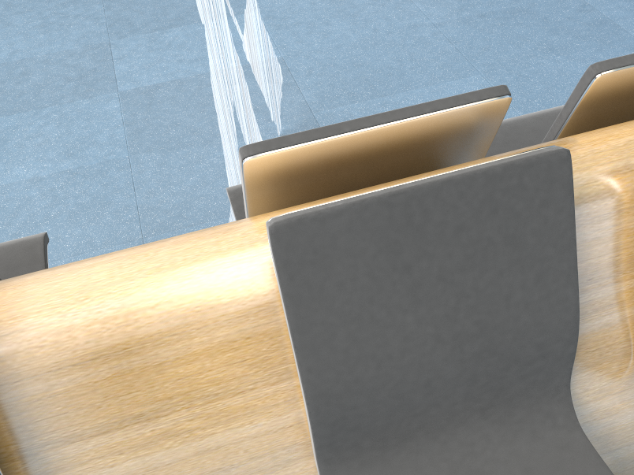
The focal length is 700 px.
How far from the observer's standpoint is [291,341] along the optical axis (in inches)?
43.0

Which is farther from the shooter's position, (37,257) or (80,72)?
(80,72)

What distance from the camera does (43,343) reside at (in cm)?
106

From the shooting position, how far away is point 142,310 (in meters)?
1.09

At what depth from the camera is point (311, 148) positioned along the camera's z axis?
1.17 meters

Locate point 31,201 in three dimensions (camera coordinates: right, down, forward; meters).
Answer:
(-1.03, -0.13, 2.53)

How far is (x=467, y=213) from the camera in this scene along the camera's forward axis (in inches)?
42.4

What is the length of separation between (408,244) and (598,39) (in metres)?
2.42

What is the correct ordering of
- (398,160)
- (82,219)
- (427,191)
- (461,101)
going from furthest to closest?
(82,219) > (398,160) > (461,101) > (427,191)

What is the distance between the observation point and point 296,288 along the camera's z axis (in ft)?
3.45

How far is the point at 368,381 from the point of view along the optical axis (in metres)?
1.14

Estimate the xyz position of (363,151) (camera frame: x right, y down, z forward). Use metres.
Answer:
(0.08, -0.15, 1.23)

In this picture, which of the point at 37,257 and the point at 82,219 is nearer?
the point at 37,257

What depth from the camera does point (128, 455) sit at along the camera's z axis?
3.81 ft

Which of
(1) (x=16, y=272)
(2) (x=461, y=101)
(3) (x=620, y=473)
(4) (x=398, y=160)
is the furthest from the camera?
(1) (x=16, y=272)

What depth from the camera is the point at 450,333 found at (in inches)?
45.0

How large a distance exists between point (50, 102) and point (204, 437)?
226cm

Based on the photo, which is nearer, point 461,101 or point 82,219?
point 461,101

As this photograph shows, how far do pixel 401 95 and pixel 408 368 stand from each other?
1.88 metres

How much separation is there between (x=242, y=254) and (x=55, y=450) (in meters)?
0.43

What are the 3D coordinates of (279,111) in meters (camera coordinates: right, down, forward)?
(-0.14, -0.48, 2.68)

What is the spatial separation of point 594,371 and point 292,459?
0.60 metres

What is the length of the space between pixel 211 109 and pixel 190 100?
0.13 meters
